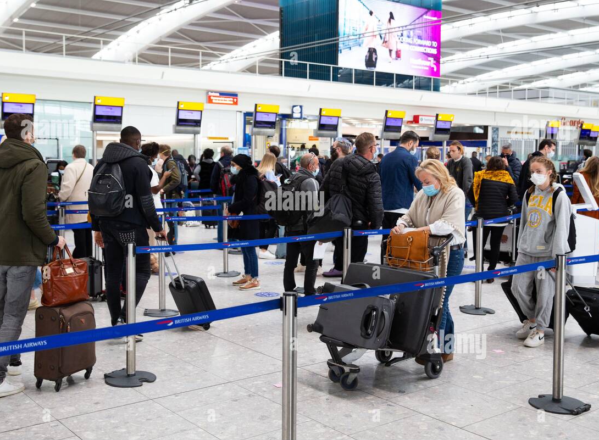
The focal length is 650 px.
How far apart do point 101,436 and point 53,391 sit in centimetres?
92

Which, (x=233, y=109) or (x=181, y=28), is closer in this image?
(x=233, y=109)

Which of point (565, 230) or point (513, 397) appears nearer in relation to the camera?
point (513, 397)

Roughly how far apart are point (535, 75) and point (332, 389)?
154ft

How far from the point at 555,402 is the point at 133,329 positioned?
8.62 ft

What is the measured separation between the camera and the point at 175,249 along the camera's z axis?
5045mm

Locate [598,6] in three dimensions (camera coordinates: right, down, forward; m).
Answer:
(13.30, -9.47, 29.07)

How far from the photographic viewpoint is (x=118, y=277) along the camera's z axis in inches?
205

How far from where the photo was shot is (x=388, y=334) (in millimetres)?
4121

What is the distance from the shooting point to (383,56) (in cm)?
2745

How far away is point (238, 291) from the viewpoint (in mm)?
7525

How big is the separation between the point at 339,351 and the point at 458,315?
7.32 feet

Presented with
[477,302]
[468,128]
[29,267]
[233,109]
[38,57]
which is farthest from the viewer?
[468,128]

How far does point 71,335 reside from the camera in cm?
264

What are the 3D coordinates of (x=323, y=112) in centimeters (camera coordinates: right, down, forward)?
(66, -290, 1754)

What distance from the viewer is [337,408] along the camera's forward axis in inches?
153

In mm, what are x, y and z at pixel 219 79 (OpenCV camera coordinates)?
(-2546, -4457, 20690)

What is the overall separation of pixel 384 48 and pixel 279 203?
890 inches

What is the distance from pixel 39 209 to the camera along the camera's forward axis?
156 inches

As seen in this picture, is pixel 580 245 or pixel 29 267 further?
pixel 580 245

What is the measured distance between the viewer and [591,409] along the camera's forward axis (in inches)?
154

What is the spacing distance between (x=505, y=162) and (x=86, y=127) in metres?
14.2

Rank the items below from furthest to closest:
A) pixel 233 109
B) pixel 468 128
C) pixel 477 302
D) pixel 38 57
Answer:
1. pixel 468 128
2. pixel 233 109
3. pixel 38 57
4. pixel 477 302
